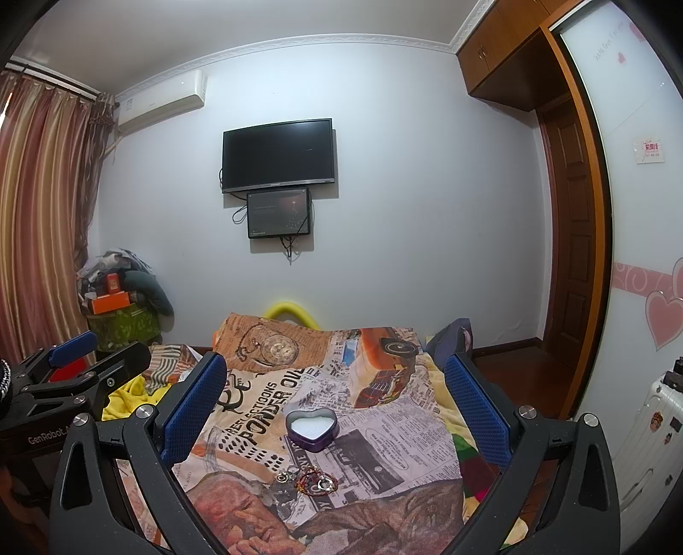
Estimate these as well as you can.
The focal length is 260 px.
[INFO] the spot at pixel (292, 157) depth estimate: 148 cm
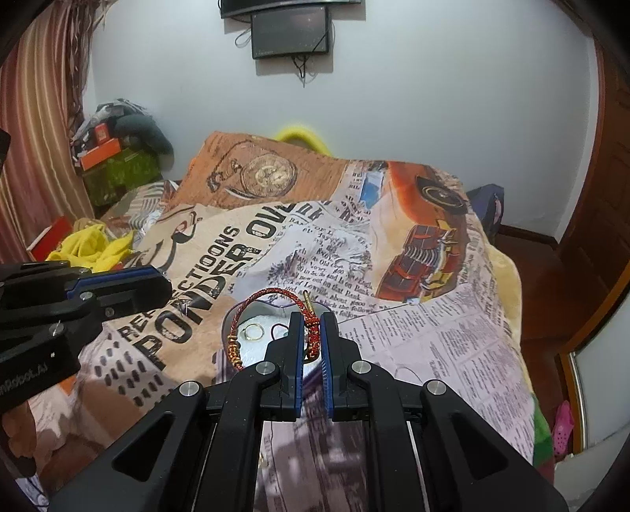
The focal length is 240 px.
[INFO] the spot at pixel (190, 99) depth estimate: 113 cm
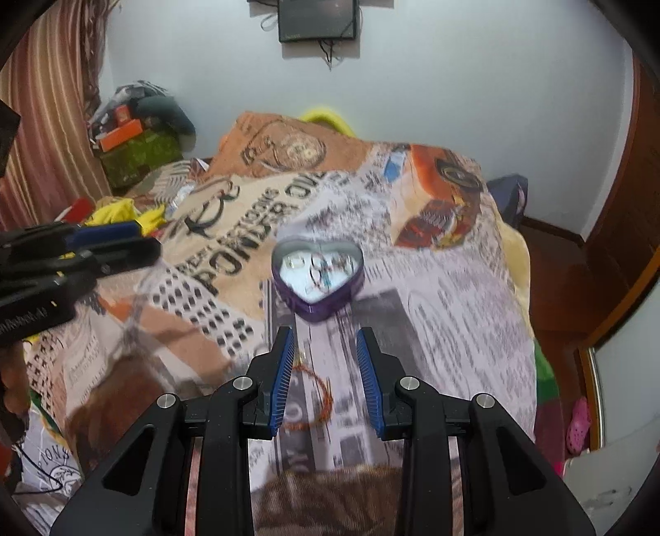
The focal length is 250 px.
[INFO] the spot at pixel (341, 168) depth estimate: 57 cm
